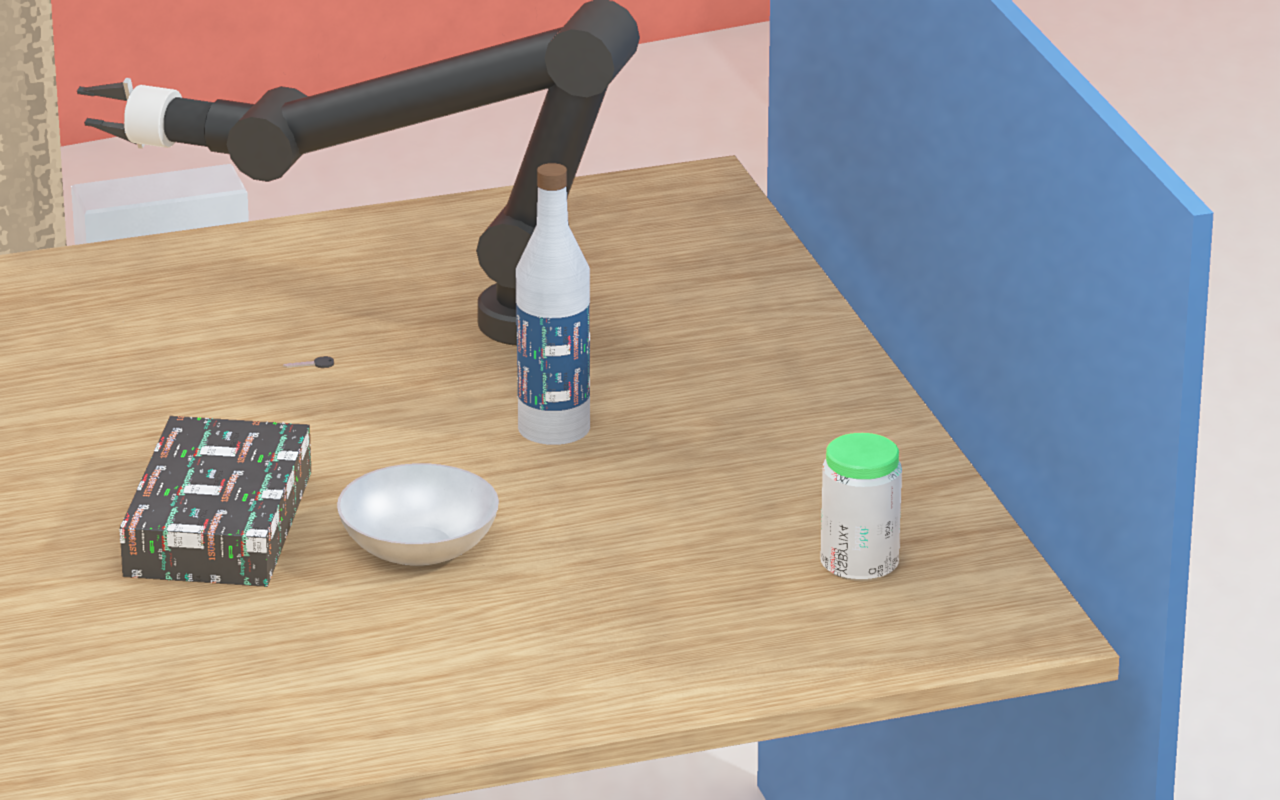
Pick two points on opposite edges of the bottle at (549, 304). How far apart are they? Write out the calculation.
True size ≈ 7.5 cm
Endpoints: (516, 304), (589, 304)
Size in the image = 589 - 516 = 73 px
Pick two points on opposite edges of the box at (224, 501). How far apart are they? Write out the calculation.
True size ≈ 16.8 cm
Endpoints: (134, 495), (298, 506)
Size in the image = √((298 - 134)² + (506 - 495)²) = 164 px
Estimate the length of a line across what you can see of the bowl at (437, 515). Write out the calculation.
True size ≈ 15.8 cm
Endpoints: (338, 510), (494, 518)
Size in the image = √((494 - 338)² + (518 - 510)²) = 156 px
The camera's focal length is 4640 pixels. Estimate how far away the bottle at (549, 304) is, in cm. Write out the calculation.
Depth = focal length × true size / size in the image = 4640 × 7.5 / 73 = 476.7 cm
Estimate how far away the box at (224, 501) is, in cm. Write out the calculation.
Depth = focal length × true size / size in the image = 4640 × 16.8 / 164 = 475.3 cm
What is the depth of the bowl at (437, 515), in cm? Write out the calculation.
Depth = focal length × true size / size in the image = 4640 × 15.8 / 156 = 469.9 cm
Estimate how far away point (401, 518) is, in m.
4.71
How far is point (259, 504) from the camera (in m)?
4.63
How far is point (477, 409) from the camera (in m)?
4.93
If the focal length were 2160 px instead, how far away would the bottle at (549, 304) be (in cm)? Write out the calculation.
Depth = focal length × true size / size in the image = 2160 × 7.5 / 73 = 221.9 cm
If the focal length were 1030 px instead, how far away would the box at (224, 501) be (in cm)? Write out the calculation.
Depth = focal length × true size / size in the image = 1030 × 16.8 / 164 = 105.5 cm
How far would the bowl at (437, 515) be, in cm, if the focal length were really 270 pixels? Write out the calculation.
Depth = focal length × true size / size in the image = 270 × 15.8 / 156 = 27.3 cm
